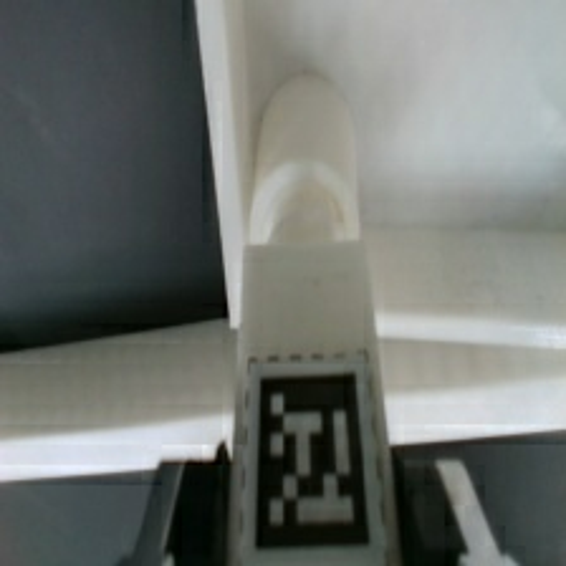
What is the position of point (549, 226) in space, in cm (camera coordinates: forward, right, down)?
(14.7, 9.6, -1.1)

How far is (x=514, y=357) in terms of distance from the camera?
0.141 meters

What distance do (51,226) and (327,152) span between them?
127mm

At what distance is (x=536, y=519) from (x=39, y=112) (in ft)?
0.935

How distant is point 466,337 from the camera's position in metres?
0.142

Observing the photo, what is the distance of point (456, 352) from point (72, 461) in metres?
0.169

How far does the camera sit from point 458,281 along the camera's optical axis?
146 mm

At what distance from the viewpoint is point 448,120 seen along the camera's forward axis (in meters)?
0.131

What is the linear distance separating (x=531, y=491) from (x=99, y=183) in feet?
0.797

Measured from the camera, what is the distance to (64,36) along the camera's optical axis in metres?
0.129

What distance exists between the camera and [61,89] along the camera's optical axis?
0.451ft

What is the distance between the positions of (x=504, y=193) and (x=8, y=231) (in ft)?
0.641

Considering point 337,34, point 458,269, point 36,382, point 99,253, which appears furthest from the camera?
point 36,382

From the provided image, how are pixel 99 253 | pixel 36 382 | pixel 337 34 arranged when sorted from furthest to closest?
pixel 36 382 → pixel 99 253 → pixel 337 34

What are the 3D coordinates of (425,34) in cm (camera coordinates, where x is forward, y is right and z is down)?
(12.0, 4.1, -4.1)

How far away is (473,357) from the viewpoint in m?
0.143

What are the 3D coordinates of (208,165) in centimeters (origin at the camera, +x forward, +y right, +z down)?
(14.7, -2.9, -2.3)

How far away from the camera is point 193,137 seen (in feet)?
0.466

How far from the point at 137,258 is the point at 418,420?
121mm

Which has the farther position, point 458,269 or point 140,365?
point 140,365

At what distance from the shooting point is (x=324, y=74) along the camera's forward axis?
0.127 m

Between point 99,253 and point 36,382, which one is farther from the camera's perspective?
point 36,382

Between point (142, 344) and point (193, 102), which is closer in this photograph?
point (193, 102)
